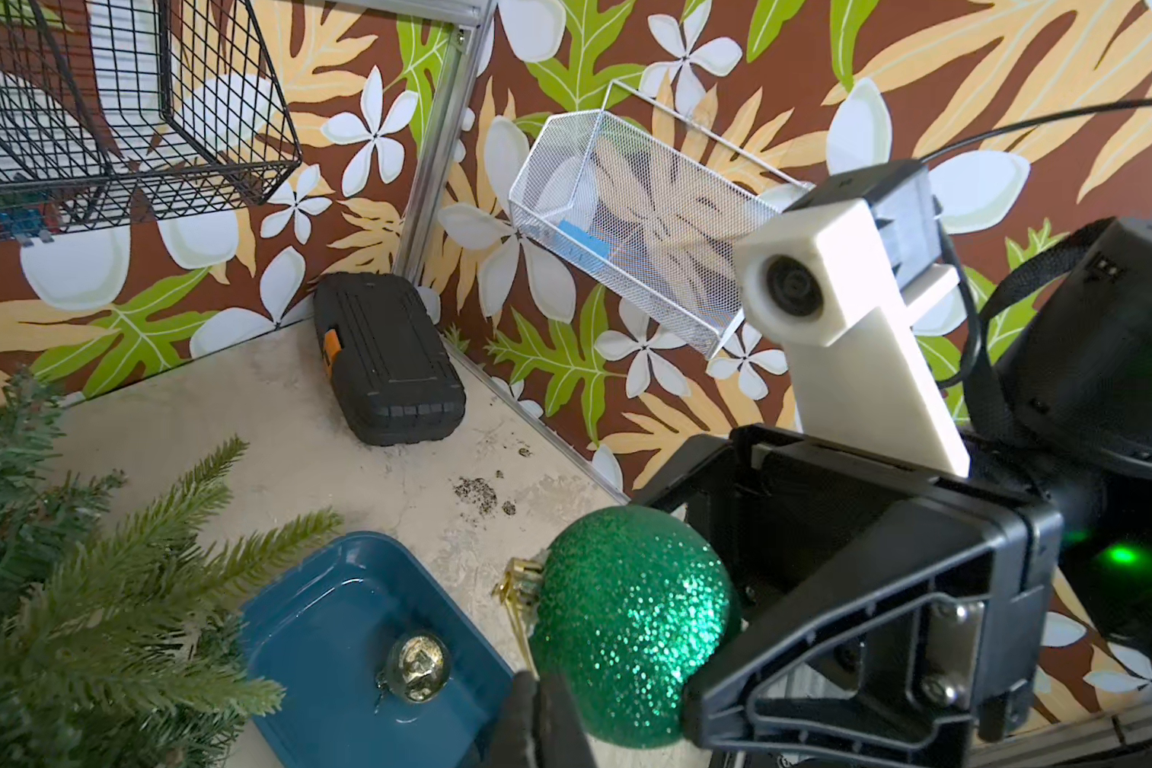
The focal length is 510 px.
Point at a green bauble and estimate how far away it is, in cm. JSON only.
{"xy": [634, 612], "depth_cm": 11.9}
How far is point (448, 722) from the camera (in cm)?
46.0
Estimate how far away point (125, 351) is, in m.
0.536
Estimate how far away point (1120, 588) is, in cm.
18.5
